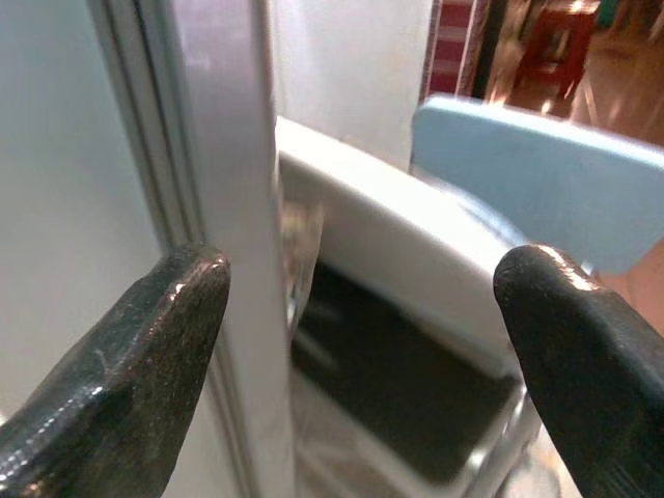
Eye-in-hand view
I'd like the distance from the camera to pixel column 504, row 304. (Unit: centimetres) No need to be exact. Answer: 10 centimetres
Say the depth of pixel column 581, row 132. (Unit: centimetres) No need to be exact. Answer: 53 centimetres
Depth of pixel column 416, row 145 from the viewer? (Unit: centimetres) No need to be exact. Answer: 70 centimetres
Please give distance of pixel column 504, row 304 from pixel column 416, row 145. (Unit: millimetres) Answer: 632 millimetres
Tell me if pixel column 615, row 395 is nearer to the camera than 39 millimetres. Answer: no
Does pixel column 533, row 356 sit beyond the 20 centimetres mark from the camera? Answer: no
